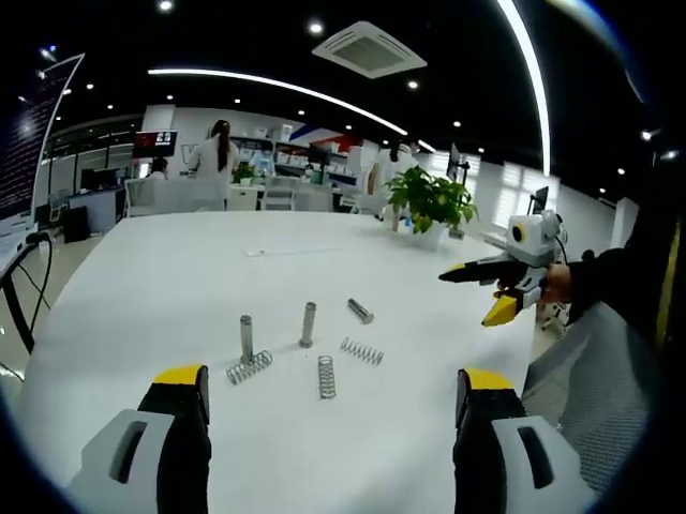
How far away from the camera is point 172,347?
20.2 cm

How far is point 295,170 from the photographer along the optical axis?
5.35m

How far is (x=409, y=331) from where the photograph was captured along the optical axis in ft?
1.07

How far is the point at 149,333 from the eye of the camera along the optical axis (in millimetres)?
206

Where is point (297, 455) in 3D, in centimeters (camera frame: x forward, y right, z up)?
(13.2, -3.2, -15.0)

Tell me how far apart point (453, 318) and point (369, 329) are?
184 millimetres

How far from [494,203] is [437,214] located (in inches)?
196.94

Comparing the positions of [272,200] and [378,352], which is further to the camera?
[272,200]

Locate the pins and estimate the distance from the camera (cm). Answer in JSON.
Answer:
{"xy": [310, 322], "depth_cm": 25.2}

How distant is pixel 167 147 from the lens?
6.947 ft

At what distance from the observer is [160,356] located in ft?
0.60

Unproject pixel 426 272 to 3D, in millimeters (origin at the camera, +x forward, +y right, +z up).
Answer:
(608, 250, -16)

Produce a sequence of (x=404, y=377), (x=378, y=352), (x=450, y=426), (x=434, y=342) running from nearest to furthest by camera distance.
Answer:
(x=450, y=426) → (x=404, y=377) → (x=378, y=352) → (x=434, y=342)

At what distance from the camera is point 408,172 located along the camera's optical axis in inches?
34.42

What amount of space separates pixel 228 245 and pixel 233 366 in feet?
1.36

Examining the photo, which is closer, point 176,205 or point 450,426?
point 450,426

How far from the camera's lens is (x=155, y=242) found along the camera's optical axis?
0.48 meters

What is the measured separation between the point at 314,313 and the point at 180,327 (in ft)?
0.59
